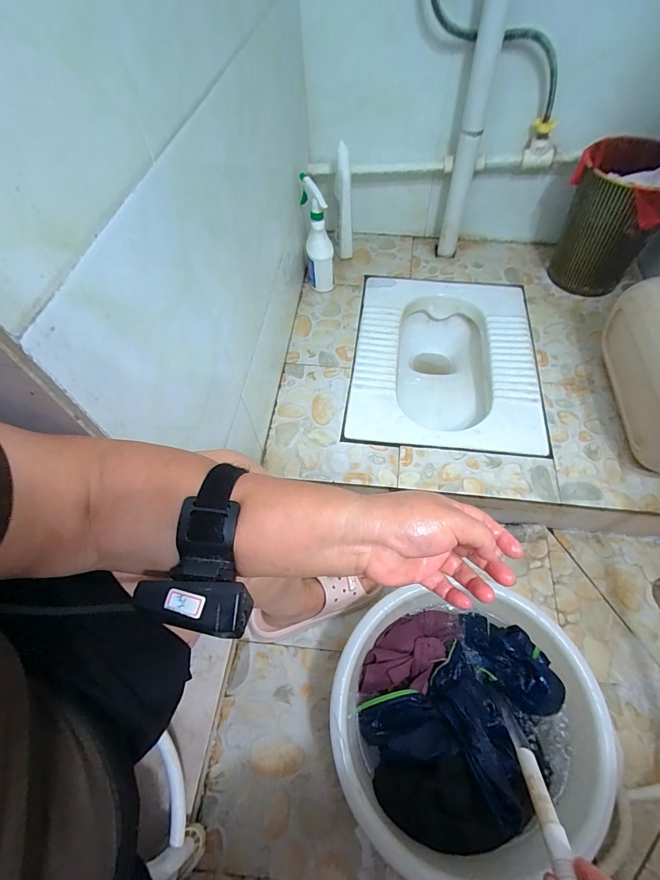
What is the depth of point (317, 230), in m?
0.874
